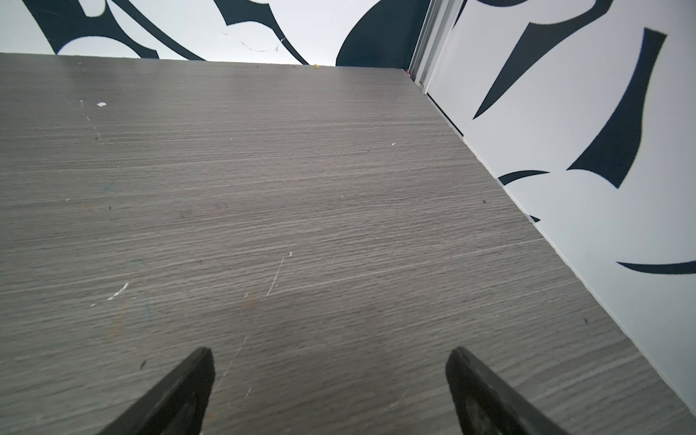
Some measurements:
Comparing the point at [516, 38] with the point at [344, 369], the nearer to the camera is the point at [344, 369].
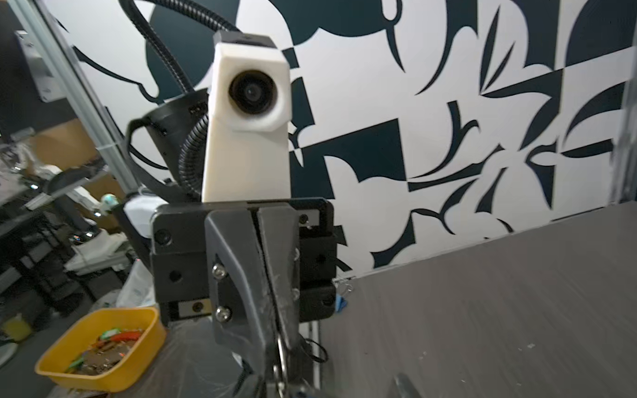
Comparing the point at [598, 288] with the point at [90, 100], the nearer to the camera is the point at [598, 288].
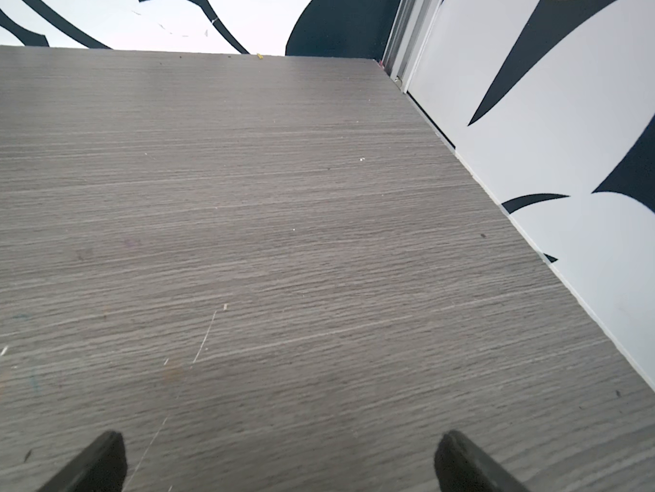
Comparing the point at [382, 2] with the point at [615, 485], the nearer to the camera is the point at [615, 485].
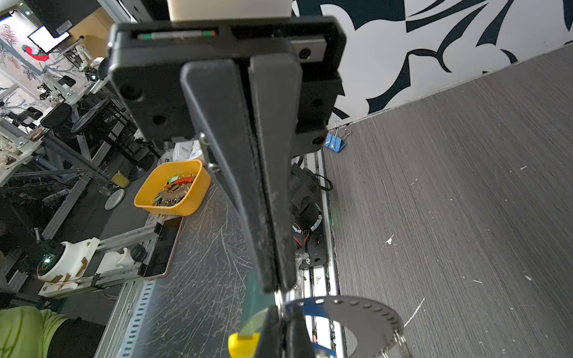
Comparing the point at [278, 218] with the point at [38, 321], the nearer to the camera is the point at [278, 218].
